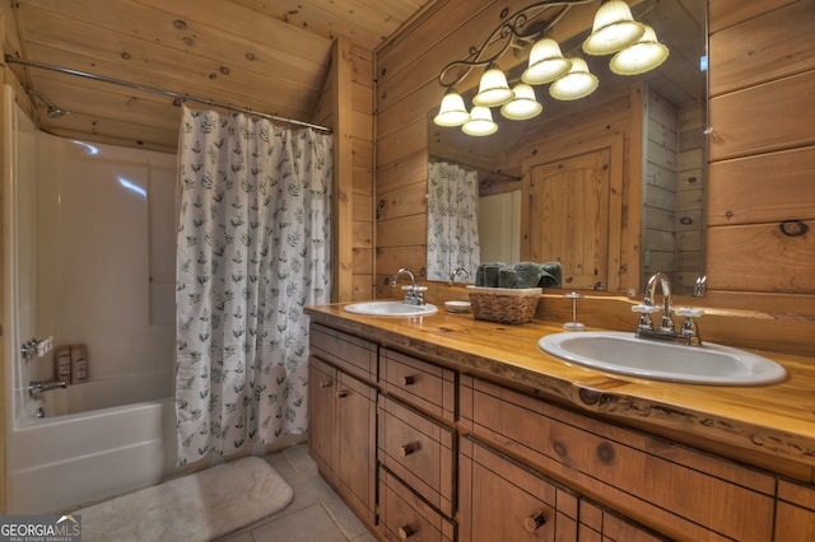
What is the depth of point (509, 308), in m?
1.277
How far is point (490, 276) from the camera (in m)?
1.396
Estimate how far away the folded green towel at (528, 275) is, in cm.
132.3
